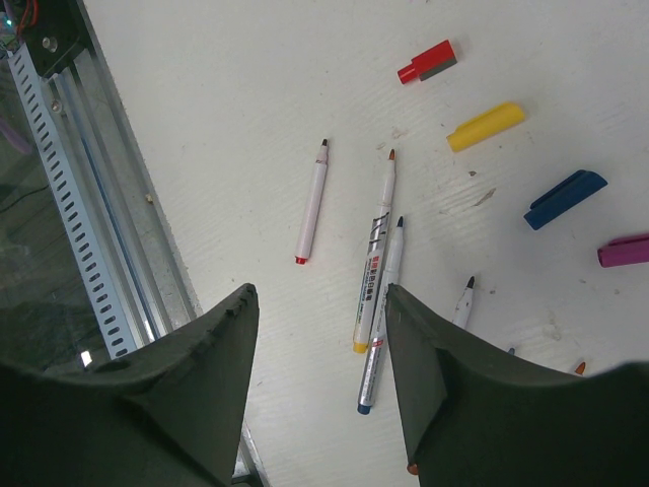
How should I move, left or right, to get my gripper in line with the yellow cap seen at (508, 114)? right
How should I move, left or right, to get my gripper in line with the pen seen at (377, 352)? right
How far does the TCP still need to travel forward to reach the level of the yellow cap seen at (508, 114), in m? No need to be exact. 0.12
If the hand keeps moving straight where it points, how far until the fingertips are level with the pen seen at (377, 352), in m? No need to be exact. 0.03
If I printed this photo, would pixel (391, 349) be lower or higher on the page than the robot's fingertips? lower
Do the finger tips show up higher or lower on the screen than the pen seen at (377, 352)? higher
